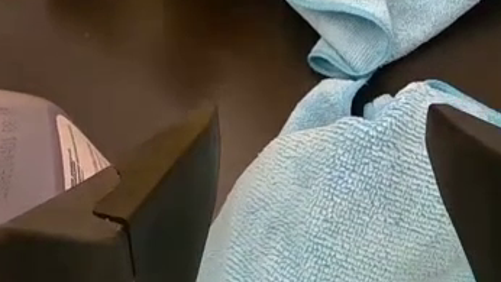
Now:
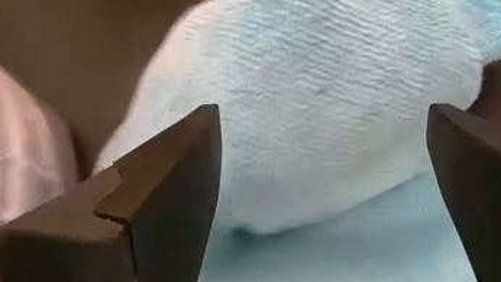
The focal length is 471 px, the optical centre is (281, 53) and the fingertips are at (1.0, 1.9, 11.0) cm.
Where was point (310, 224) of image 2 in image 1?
out of view
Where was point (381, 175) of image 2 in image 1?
out of view
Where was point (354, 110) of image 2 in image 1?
[420, 239]
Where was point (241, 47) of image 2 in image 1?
[331, 185]
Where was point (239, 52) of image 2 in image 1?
[329, 190]
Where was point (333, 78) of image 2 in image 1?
[405, 213]
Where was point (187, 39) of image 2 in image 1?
[282, 168]
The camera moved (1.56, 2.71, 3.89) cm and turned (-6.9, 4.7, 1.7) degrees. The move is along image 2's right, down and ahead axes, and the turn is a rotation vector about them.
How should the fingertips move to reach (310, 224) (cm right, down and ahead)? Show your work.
Same point in image 1: out of view, so can't triangulate
Estimated depth ≈ 19.4 cm
Right of the camera = (x - centre x) · depth / focal length = (310 - 281) · 19.4 / 471 = 1.2 cm
Down from the camera = (y - centre y) · depth / focal length = (224 - 53) · 19.4 / 471 = 7.0 cm
From the fingertips = (right, down, depth) - fingertips = (1.2, 7.0, 19.4) - (1.0, 1.9, 11.0) = (0.2, 5.1, 8.4) cm
If I closed now, would that point be between the fingertips? no
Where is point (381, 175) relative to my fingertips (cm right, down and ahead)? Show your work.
Same point in image 1: out of view, so can't triangulate
Estimated depth ≈ 17.1 cm
Right of the camera = (x - centre x) · depth / focal length = (381 - 281) · 17.1 / 471 = 3.6 cm
Down from the camera = (y - centre y) · depth / focal length = (175 - 53) · 17.1 / 471 = 4.4 cm
From the fingertips = (right, down, depth) - fingertips = (3.6, 4.4, 17.1) - (1.0, 1.9, 11.0) = (2.6, 2.5, 6.1) cm
If I closed now, would that point be between the fingertips? no
